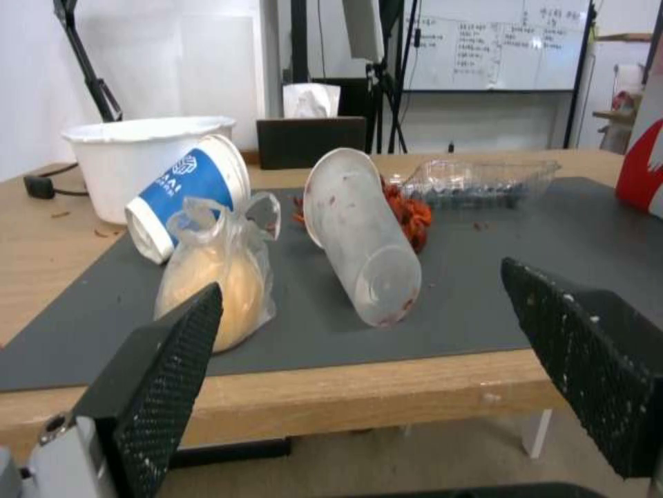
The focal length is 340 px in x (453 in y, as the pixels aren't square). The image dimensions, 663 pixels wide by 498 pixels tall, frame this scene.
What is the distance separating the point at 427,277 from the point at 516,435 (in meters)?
1.133

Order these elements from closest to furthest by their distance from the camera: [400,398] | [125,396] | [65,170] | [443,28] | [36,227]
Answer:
[125,396] < [400,398] < [36,227] < [65,170] < [443,28]

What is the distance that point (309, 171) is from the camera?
0.704 m

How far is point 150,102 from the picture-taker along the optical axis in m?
0.754

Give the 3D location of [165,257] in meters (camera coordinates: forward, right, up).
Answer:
(0.352, -0.172, -0.004)

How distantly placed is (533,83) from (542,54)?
0.158 metres

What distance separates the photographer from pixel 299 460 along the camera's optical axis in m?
1.120

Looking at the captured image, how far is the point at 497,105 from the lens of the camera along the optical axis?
282.5 cm

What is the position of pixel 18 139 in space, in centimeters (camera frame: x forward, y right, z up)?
(74.1, -69.0, 18.7)

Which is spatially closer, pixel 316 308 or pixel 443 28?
pixel 316 308

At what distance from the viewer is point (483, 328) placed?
26.7 cm

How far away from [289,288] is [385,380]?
0.426 ft

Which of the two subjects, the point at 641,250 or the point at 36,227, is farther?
the point at 36,227

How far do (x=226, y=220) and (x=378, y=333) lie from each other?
0.428 ft

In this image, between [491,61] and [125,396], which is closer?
[125,396]

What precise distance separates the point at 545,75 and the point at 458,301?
2942mm

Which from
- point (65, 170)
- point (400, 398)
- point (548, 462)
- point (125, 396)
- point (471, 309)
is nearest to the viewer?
point (125, 396)

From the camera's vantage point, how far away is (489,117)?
284.5 cm

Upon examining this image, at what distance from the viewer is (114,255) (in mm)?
382

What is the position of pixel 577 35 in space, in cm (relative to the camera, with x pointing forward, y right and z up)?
(250.7, 185.5, 121.9)

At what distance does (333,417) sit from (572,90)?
327.5 cm

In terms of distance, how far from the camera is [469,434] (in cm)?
120.1

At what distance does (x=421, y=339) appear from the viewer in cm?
25.7
